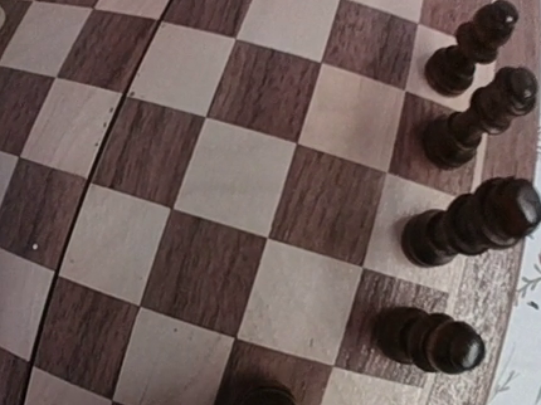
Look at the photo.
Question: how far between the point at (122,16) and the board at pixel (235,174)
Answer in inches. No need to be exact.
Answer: They're about 3 inches apart.

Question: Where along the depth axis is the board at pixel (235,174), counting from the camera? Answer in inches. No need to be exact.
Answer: Roughly 5 inches from the viewpoint.

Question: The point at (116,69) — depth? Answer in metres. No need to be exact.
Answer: I'd say 0.13 metres.

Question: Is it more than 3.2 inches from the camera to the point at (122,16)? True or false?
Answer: True

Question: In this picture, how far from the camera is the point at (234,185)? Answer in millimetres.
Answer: Around 128 millimetres.

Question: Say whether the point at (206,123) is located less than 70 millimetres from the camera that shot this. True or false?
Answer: False

